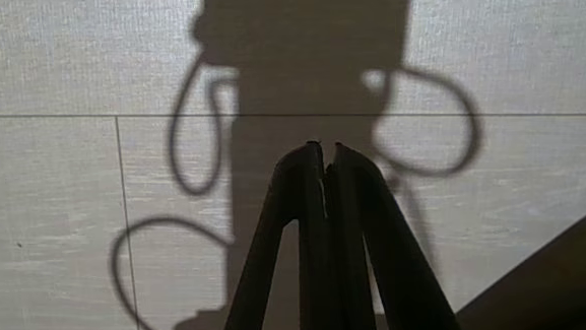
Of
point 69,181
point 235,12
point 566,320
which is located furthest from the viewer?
point 566,320

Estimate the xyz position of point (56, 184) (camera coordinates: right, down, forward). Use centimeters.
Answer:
(-16.7, 1.3, 46.0)

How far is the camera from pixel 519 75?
1.442ft

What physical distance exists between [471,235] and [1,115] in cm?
33.8

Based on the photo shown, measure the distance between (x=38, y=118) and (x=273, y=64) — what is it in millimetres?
163

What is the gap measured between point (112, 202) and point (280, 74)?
0.151m

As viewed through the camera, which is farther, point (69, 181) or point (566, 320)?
point (566, 320)

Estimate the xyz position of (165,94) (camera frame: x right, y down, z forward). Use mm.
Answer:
(-85, -46, 438)

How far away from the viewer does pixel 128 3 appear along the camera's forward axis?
1.366 feet

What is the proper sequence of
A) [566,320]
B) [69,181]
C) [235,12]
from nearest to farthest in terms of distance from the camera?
[235,12] → [69,181] → [566,320]

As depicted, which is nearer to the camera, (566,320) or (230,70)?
(230,70)

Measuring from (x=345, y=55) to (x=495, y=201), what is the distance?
0.150 meters

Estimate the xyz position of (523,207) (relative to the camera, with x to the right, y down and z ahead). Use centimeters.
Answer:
(16.2, 3.0, 47.3)

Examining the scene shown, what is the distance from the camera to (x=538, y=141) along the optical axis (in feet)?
1.497

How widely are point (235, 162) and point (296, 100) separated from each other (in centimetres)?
6.1

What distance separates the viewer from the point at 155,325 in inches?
19.80

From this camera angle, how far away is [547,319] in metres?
0.506

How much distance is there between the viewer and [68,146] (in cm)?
45.0

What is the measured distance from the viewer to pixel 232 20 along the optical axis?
1.383 feet

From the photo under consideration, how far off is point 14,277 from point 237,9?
0.261m

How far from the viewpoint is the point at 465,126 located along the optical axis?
0.451 meters

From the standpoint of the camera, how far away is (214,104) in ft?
1.446

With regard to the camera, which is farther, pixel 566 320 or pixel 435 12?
pixel 566 320
